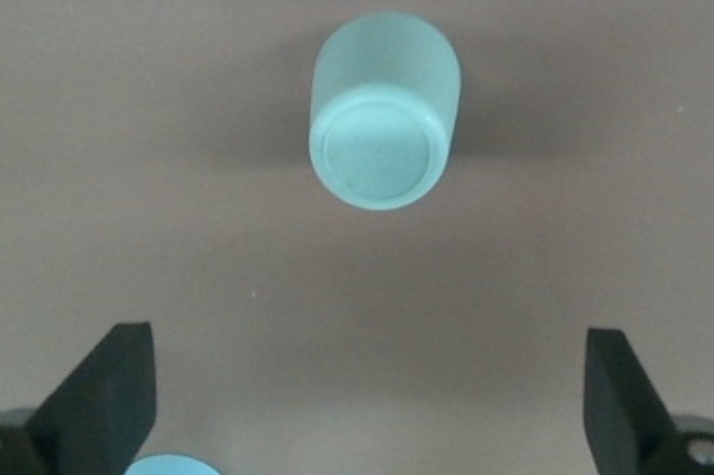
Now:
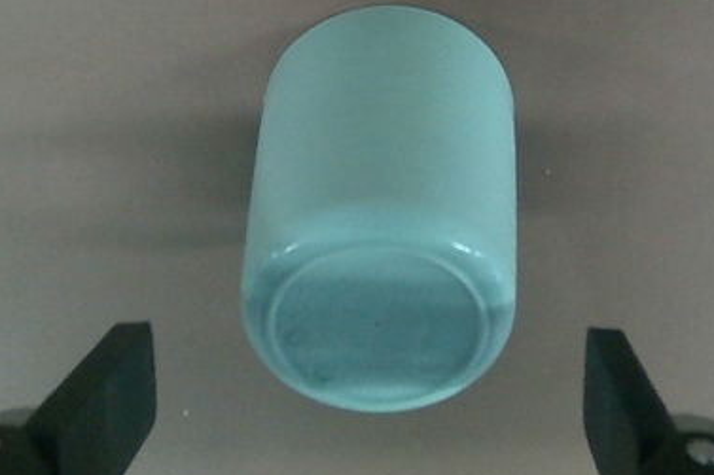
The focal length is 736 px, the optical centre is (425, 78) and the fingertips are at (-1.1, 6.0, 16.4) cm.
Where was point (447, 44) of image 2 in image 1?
[420, 27]
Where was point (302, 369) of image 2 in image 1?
[339, 178]
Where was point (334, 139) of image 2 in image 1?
[357, 68]
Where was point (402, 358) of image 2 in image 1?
[391, 172]
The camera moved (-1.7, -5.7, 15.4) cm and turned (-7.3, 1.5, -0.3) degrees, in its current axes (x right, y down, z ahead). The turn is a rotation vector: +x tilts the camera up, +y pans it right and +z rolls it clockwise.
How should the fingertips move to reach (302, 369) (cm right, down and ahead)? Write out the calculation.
Match in image 1: (339, 178)
Lens distortion: small
Without the rotation = (339, 178) rotated by (7.3, -1.5, 0.3) degrees = (320, 83)
Disparity in y = 83 − 369 = -286 px
Pixels from centre = 83 − 78 = 5 px
Depth = (focal length × move down − pixels from centre × move ahead) ÷ disparity = (736 × (-5.7) − 5 × 15.4) ÷ (-286) = (-4195.2 − 77) ÷ (-286) = -4272.2 ÷ (-286) = 14.9 cm
Right of the camera = (x − centre x) × depth ÷ focal length = (302 − 425) × 14.9 ÷ 736 = -2.5 cm
Down from the camera = (y − centre y) × depth ÷ focal length = (369 − 78) × 14.9 ÷ 736 = 5.9 cm
Offset = (right, down, depth) − fingertips = (-2.5, 5.9, 14.9) − (-1.1, 6.0, 16.4) = (-1.4, -0.1, -1.5) cm
Would closing now pinch that exact spot? yes
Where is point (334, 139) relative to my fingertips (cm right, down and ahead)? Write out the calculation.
Match in image 1: (357, 68)
Lens distortion: small
Without the rotation = (357, 68) rotated by (7.3, -1.5, 0.3) degrees = (337, -27)
Disparity in y = -27 − 139 = -166 px
Pixels from centre = -27 − 78 = -105 px
Depth = (focal length × move down − pixels from centre × move ahead) ÷ disparity = (736 × (-5.7) − (-105) × 15.4) ÷ (-166) = (-4195.2 − (-1617)) ÷ (-166) = -2578.2 ÷ (-166) = 15.5 cm
Right of the camera = (x − centre x) × depth ÷ focal length = (334 − 425) × 15.5 ÷ 736 = -1.9 cm
Down from the camera = (y − centre y) × depth ÷ focal length = (139 − 78) × 15.5 ÷ 736 = 1.3 cm
Offset = (right, down, depth) − fingertips = (-1.9, 1.3, 15.5) − (-1.1, 6.0, 16.4) = (-0.8, -4.7, -0.9) cm
Would closing now pinch that exact spot? no
